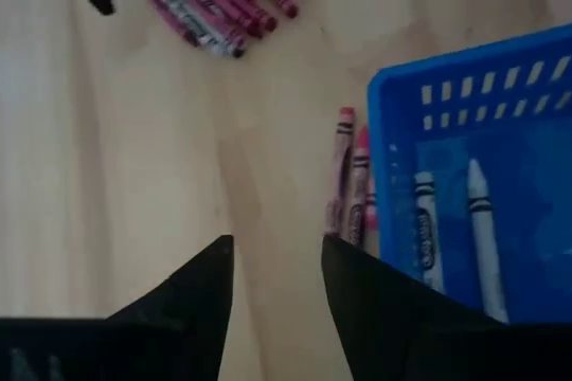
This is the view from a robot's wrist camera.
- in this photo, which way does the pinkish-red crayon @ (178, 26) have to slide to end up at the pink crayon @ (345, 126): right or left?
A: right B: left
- A
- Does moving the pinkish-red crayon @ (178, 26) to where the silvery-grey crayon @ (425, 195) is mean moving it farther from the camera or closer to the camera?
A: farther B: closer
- B
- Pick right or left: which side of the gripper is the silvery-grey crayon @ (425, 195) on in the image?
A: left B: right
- B
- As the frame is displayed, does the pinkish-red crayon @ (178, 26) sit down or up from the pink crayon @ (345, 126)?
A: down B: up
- B
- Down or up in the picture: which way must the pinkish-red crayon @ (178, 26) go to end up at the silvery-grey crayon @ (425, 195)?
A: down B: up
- A
